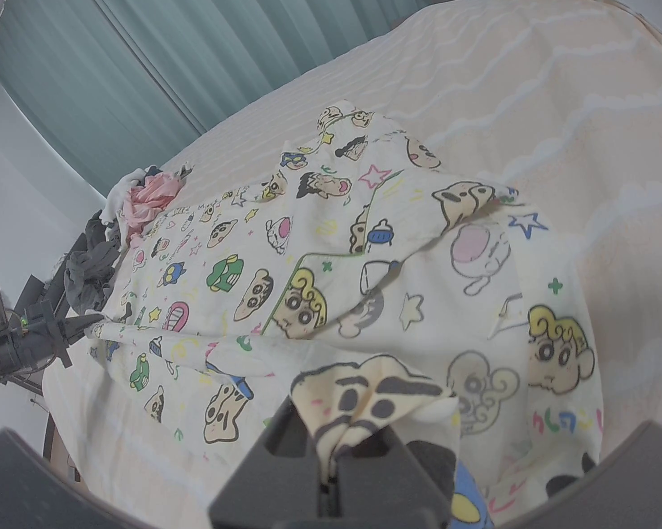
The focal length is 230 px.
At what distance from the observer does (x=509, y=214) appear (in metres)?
0.120

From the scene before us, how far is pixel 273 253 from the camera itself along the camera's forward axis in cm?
22.5

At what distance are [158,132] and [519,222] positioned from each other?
6.719ft

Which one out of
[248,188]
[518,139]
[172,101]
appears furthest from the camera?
[172,101]

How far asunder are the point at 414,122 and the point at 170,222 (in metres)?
0.450

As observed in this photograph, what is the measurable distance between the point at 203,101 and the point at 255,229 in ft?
5.040

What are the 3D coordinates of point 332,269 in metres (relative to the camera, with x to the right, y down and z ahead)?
(0.001, 0.003, 0.161)

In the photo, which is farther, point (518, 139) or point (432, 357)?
point (518, 139)

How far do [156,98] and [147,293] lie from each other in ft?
5.375

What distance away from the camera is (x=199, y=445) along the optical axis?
0.430 ft

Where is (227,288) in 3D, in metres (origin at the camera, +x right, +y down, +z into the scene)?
(-0.106, 0.026, 0.226)

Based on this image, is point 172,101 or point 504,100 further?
point 172,101

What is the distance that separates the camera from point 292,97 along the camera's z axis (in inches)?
23.87

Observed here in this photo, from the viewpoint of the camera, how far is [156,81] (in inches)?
38.77

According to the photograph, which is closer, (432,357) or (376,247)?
(432,357)

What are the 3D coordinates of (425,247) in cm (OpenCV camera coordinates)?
(5.8, -1.0, 13.7)

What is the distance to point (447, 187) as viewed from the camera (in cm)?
13.8

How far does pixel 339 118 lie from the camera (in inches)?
11.13

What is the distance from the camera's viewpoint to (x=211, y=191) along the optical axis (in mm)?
421

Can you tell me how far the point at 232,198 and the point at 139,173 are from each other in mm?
617

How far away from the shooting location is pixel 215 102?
117.7 centimetres

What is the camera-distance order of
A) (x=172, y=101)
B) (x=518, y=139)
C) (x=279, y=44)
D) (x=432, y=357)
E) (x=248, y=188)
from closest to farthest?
(x=432, y=357) < (x=518, y=139) < (x=248, y=188) < (x=279, y=44) < (x=172, y=101)

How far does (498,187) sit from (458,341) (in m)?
0.097
